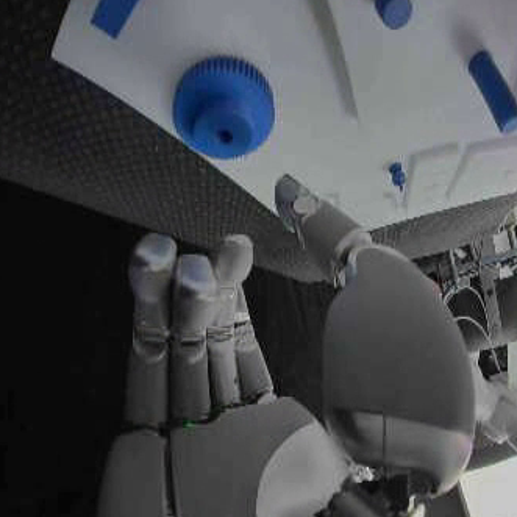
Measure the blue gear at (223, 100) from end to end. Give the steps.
Real size: about 4.5 cm
Opposite edges: (223, 58), (223, 158)
Size in the image = 158 - 58 = 100 px
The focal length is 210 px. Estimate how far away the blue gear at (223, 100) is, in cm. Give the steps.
Depth = focal length * real size / size in the image = 210 * 4.5 / 100 = 9.4 cm
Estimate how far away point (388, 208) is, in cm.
26.0
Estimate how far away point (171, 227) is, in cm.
24.9
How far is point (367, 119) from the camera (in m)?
0.11
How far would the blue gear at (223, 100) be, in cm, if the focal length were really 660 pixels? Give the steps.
Depth = focal length * real size / size in the image = 660 * 4.5 / 100 = 29.7 cm
